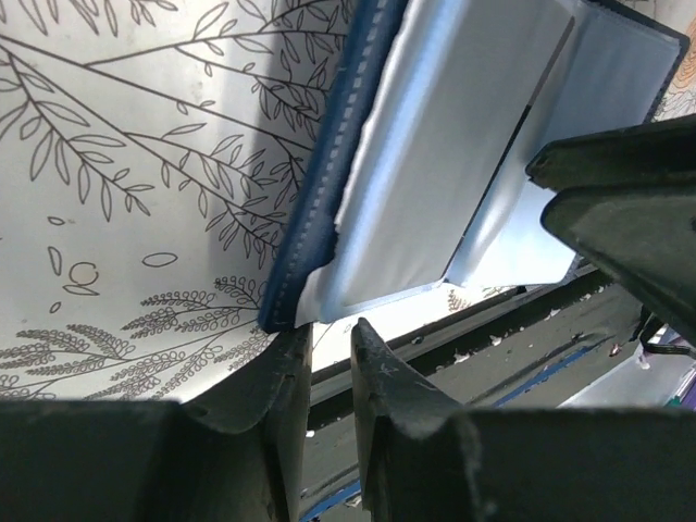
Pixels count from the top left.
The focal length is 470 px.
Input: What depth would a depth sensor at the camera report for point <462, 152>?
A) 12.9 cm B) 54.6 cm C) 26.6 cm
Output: A)
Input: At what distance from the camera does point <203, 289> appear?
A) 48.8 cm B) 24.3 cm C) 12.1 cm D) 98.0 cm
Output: C)
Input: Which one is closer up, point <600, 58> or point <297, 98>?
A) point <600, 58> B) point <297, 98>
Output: B)
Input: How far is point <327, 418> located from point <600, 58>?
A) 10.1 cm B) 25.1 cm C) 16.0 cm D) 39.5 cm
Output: C)
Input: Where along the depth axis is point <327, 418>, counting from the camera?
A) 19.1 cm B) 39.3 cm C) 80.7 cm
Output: A)
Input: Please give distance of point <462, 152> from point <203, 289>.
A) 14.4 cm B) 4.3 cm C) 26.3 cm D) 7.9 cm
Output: D)
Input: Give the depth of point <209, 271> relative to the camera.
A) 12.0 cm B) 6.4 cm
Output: A)
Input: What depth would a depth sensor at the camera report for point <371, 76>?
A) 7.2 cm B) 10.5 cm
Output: B)
